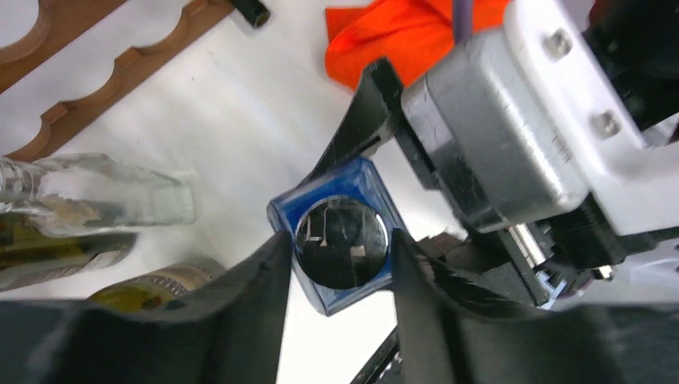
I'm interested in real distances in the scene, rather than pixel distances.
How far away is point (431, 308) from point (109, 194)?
24.0cm

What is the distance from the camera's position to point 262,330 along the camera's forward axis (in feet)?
0.296

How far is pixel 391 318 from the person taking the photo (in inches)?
17.10

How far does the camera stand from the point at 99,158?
23.3 centimetres

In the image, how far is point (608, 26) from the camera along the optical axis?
0.407 ft

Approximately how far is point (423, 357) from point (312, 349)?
1.213 feet

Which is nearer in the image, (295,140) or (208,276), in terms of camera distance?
(208,276)

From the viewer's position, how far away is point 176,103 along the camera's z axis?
1.381 ft

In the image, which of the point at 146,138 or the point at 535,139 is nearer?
the point at 535,139

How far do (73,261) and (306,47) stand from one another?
1.123ft

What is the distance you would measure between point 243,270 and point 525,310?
0.071 meters

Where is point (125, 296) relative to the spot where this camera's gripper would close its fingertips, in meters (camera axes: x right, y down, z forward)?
(-0.143, 0.050, 0.077)

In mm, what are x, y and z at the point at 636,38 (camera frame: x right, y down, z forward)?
(101, -53, 118)

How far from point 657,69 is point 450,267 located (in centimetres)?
10.4

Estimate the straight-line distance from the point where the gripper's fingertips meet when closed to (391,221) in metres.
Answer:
0.025

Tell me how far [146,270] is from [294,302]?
6.98 inches

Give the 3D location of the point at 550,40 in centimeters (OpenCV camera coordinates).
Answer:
(4.5, -3.3, 7.4)

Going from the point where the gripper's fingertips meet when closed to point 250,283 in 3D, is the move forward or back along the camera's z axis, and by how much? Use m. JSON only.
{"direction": "back", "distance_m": 0.062}

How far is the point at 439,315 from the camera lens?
7.1 centimetres

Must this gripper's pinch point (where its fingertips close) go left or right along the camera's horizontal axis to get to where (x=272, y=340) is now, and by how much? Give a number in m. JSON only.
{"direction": "left", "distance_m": 0.020}

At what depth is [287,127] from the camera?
435mm

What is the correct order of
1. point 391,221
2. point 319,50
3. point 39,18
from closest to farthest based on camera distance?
point 391,221 → point 39,18 → point 319,50

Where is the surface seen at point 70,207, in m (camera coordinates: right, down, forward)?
(-0.168, 0.009, 0.209)

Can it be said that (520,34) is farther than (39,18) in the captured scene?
No

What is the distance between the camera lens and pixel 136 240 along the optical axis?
1.322 feet

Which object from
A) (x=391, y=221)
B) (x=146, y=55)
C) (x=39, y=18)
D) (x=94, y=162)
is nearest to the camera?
(x=391, y=221)

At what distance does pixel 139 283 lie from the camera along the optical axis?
244 millimetres
